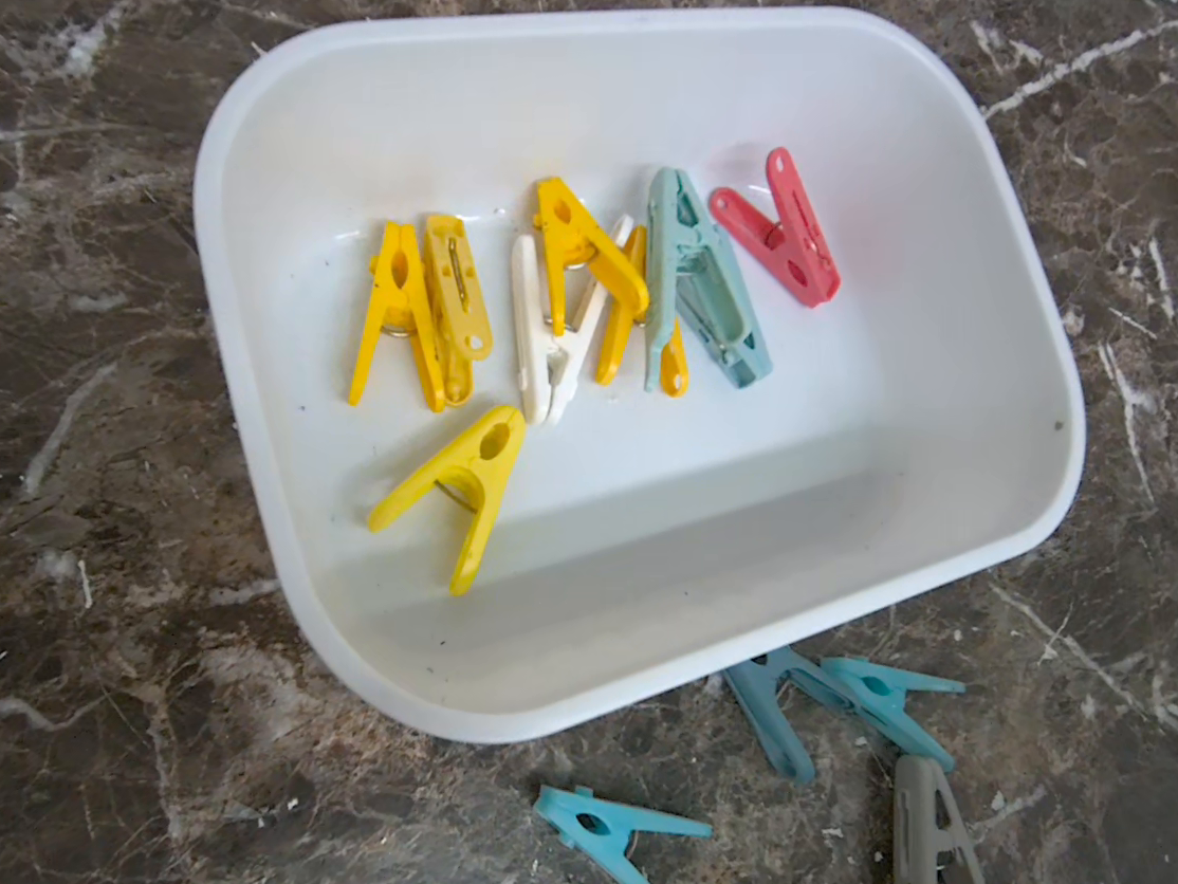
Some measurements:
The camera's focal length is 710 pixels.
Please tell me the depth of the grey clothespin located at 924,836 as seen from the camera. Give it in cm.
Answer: 23.7 centimeters.
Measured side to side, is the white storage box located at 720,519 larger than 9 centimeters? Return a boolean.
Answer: True
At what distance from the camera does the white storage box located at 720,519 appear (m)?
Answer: 0.248 meters.
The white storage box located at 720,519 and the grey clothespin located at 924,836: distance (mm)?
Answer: 119 millimeters.
